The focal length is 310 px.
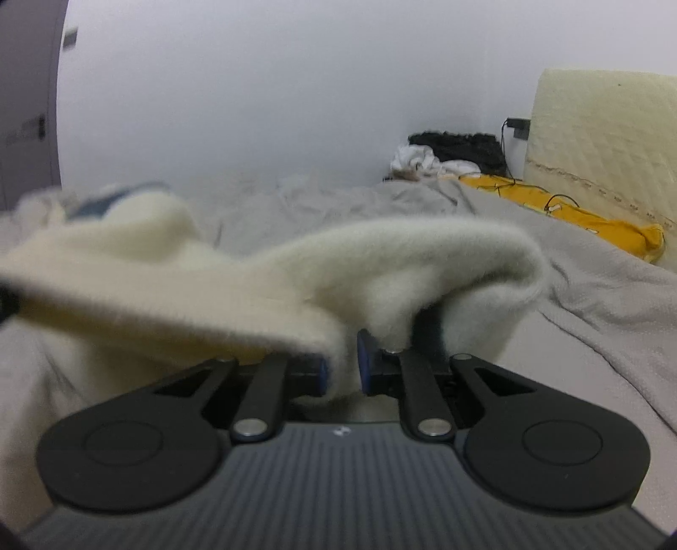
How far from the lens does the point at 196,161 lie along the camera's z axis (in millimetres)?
1162

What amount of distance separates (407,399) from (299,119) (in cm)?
132.2

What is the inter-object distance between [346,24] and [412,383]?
1446mm

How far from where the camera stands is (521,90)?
1.073 metres

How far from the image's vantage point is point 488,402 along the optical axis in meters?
0.061

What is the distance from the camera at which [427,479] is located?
1.67 inches

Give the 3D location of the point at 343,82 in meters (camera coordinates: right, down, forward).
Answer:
(0.003, -0.786, 1.172)

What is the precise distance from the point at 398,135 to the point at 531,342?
4.065 feet

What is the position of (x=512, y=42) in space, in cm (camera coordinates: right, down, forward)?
(79.5, -104.6, 101.9)

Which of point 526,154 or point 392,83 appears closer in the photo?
point 526,154

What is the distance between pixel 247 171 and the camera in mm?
1241

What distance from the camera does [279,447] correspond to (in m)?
0.051

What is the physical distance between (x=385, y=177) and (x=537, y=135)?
0.721m

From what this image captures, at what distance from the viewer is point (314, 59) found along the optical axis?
3.608 ft

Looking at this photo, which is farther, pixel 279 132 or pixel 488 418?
pixel 279 132

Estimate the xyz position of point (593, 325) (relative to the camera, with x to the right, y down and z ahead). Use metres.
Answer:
(0.340, 0.080, 0.316)

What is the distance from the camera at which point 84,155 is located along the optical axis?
0.992 metres

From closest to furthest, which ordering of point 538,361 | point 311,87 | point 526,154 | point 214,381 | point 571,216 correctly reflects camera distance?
1. point 214,381
2. point 538,361
3. point 571,216
4. point 526,154
5. point 311,87

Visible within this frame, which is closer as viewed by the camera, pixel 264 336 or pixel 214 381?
pixel 214 381

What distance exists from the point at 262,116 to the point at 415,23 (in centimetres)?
84.2

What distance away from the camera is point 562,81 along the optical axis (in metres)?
0.716

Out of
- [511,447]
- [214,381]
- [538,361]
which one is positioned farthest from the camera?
[538,361]

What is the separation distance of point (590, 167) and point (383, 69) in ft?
3.119
